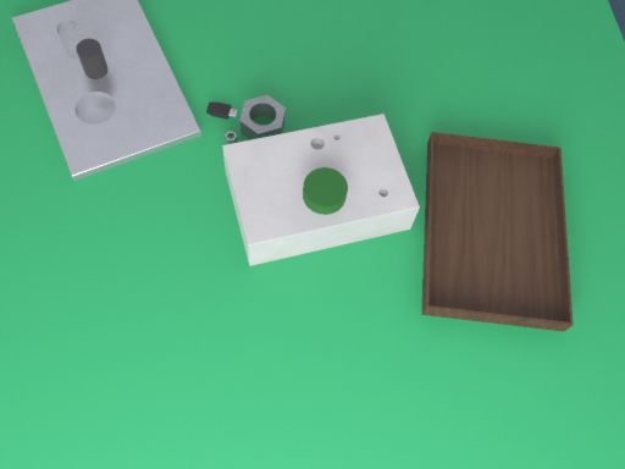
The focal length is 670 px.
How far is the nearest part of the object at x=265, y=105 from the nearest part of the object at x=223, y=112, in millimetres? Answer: 7mm
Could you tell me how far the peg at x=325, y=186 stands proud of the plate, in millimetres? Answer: 14mm
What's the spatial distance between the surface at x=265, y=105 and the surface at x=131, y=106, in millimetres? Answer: 125mm
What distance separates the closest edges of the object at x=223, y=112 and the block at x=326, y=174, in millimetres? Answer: 54mm
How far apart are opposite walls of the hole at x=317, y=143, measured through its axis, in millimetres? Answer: 12mm
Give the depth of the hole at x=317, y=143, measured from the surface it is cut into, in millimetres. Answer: 9mm
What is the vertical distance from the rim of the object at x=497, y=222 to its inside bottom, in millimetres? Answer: 16mm
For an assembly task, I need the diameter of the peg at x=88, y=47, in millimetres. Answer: 22mm
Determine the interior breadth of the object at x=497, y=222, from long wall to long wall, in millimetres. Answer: 117mm
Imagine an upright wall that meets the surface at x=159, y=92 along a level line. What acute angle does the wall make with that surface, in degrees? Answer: 90°
